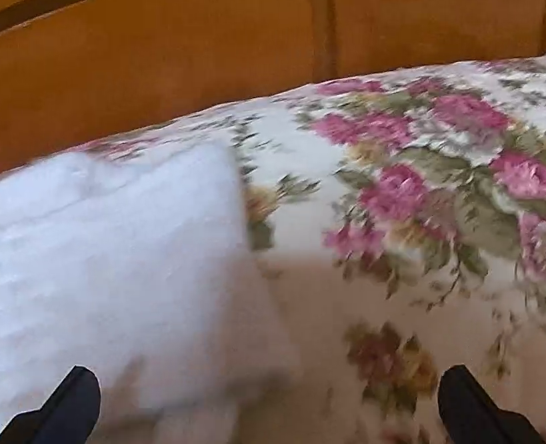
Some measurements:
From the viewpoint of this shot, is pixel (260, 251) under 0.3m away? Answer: Yep.
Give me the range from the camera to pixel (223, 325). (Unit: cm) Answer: 14.4cm.
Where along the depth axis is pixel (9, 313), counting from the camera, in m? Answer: 0.145m.
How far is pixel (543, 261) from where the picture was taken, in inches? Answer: 7.1in.
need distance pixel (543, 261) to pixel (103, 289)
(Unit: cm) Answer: 21.4cm.
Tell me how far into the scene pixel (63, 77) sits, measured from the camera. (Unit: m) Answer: 0.340m.
